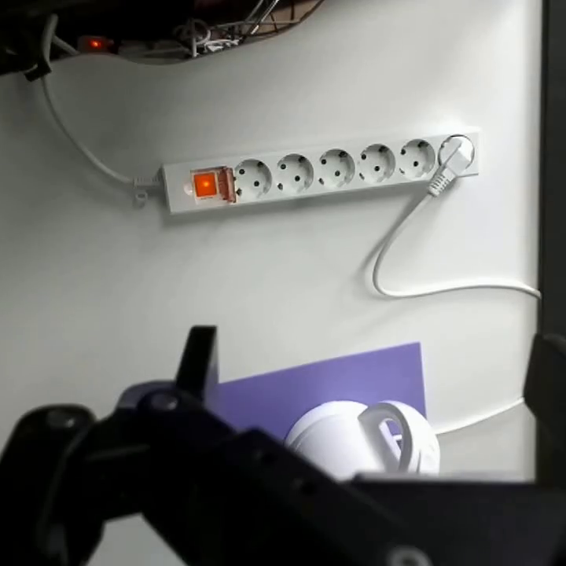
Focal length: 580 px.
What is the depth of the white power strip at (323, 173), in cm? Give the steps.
Physical size ≈ 4.9 cm
Opposite edges: (320, 146), (326, 194)
Apparent size = √((326 - 320)² + (194 - 146)²) = 48 px
Depth = focal length × physical size / apparent size = 580 × 4.9 / 48 = 59.2 cm
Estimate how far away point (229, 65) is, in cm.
56.4
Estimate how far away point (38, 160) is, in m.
0.56
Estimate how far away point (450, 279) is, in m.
0.67
